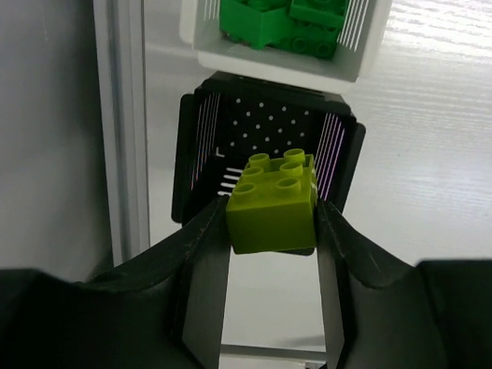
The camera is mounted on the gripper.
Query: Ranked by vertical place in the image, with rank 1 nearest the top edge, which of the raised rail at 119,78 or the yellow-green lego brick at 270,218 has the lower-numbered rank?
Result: the raised rail
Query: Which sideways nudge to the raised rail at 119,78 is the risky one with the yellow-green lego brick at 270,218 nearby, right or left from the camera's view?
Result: right
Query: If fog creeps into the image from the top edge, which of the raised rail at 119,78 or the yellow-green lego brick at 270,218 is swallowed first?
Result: the raised rail
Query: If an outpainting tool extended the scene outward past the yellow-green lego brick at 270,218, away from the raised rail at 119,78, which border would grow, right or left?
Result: right
